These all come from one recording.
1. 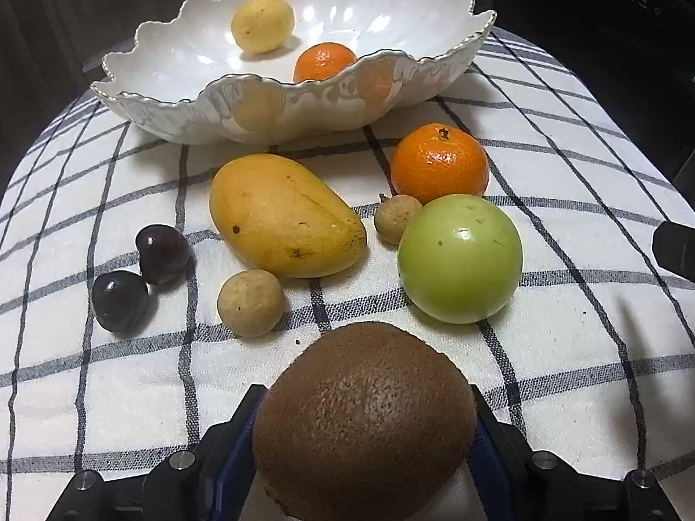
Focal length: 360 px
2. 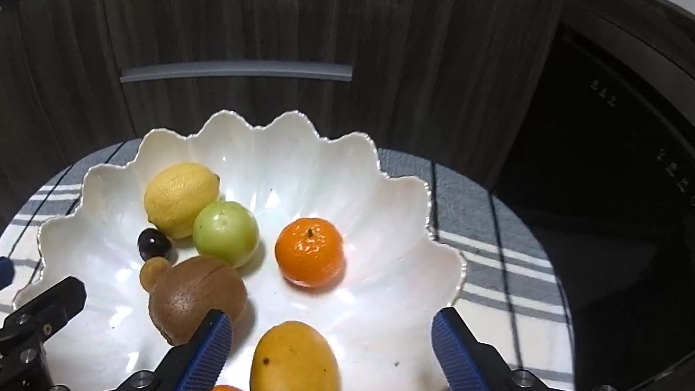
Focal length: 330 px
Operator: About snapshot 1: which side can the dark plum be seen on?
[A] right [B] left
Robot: [B]
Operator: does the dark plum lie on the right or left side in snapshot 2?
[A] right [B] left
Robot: [B]
